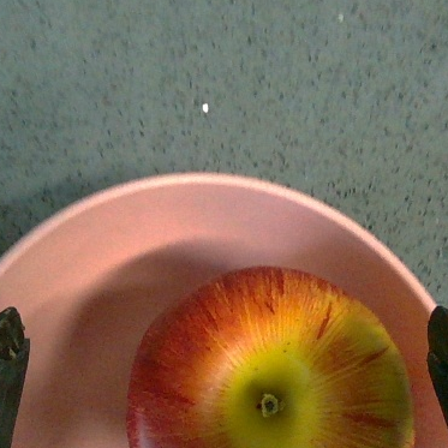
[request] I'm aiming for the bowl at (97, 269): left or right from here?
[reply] Left
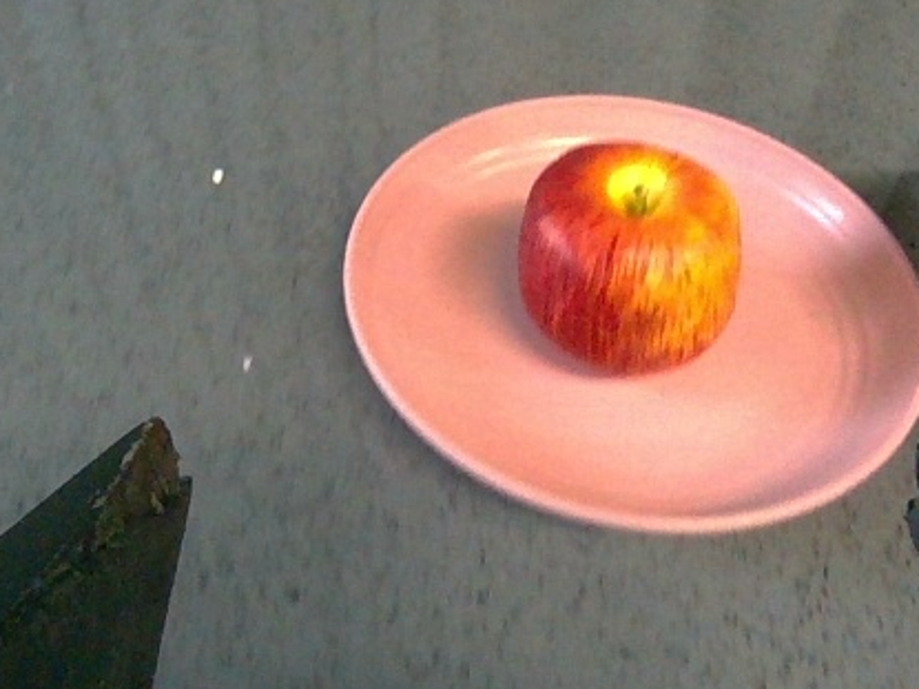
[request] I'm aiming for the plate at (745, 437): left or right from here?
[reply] Right
